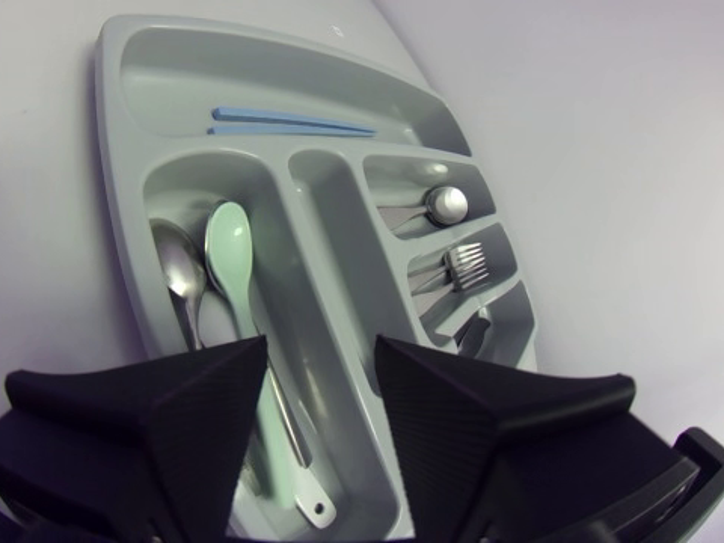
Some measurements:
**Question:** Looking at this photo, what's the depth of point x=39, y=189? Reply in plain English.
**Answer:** 8.8 cm, roughly.

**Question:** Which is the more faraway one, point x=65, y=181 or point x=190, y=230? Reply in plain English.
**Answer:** It would be point x=190, y=230.

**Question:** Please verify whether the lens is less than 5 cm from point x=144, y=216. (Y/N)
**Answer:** N

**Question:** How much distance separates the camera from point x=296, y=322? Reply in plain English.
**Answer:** 14.7 cm.

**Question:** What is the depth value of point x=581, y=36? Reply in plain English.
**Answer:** Roughly 38.7 cm from the viewpoint.

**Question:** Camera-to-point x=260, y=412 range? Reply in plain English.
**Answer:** The depth is 13.7 cm.

